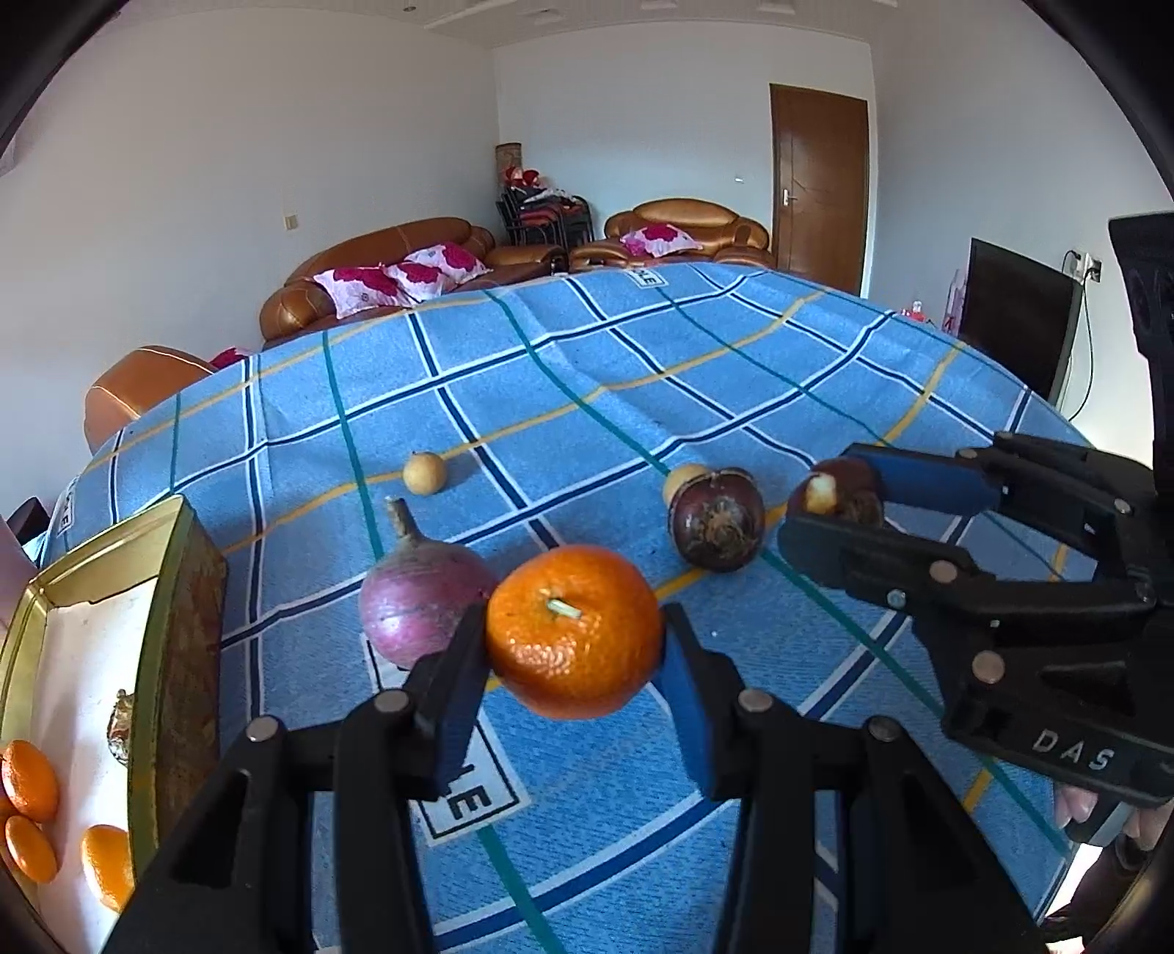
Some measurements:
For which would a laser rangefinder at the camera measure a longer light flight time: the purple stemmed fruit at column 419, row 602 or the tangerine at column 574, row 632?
the purple stemmed fruit

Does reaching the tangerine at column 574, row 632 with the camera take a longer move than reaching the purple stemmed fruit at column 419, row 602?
no

